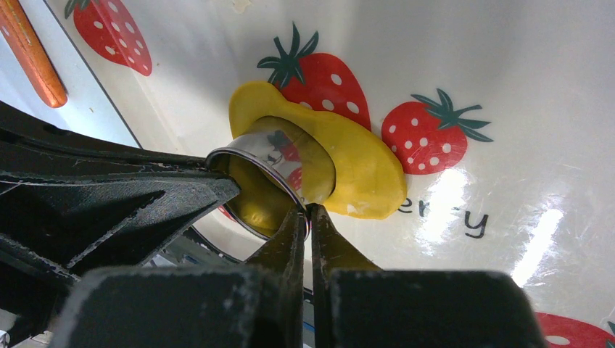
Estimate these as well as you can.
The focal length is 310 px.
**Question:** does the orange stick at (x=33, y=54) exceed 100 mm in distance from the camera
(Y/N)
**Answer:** Y

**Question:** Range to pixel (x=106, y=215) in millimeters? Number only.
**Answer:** 140

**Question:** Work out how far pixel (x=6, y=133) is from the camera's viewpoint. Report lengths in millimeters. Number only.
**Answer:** 118

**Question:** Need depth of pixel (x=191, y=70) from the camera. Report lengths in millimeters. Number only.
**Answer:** 168

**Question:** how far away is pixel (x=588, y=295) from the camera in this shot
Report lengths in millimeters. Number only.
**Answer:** 124

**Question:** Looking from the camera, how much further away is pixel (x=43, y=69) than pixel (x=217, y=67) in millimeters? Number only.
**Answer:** 101

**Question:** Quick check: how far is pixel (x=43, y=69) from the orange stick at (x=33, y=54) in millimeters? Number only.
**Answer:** 12

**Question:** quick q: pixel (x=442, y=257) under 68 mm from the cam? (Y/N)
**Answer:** N

